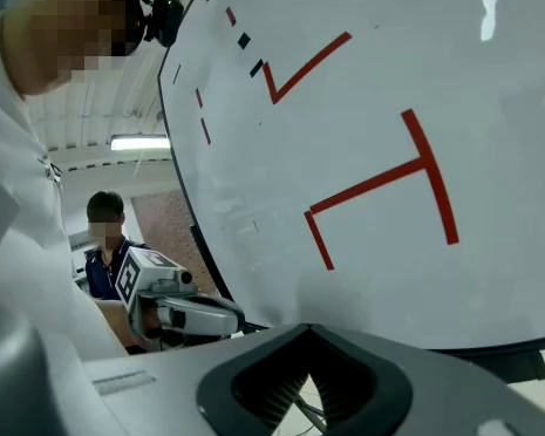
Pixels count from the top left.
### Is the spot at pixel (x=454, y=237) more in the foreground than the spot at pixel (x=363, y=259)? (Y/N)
Y

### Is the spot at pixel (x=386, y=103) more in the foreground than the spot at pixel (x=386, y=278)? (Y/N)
Y

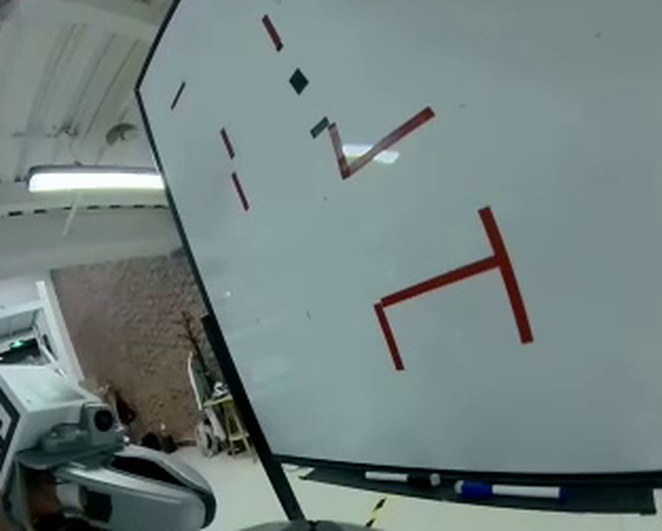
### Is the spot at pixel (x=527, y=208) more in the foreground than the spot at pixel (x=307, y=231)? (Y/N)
Y

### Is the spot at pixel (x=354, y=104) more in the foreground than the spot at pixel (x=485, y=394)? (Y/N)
N

